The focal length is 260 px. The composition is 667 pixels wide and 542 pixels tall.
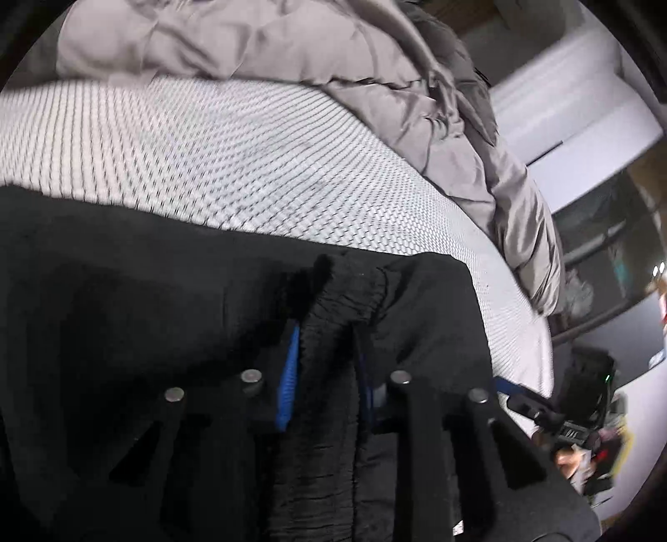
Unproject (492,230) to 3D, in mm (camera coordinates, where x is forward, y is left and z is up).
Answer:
(561, -426, 90)

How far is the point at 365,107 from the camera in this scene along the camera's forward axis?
1.191 feet

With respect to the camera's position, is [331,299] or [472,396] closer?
[472,396]

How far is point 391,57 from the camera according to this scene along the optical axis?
335 millimetres

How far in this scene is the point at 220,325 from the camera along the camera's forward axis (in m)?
0.131

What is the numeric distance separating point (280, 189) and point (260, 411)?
0.568 feet

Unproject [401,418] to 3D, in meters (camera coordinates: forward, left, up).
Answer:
(0.065, -0.022, -0.045)

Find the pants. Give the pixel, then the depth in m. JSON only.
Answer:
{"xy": [146, 300], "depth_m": 0.114}

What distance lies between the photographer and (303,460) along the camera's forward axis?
0.101m

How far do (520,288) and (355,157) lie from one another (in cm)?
65.2

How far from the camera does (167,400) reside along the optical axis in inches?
2.44

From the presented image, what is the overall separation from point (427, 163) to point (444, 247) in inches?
6.90

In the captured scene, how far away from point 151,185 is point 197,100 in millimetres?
119

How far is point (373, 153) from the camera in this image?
1.105 ft

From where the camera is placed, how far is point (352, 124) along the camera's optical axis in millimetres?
342

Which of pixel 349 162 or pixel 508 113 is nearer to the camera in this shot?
pixel 349 162

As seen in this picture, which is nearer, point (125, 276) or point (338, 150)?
point (125, 276)

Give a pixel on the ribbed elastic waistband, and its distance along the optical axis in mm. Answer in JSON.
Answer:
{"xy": [333, 333], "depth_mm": 138}

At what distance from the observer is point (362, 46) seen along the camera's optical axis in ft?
0.988

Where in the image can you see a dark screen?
(604,229)
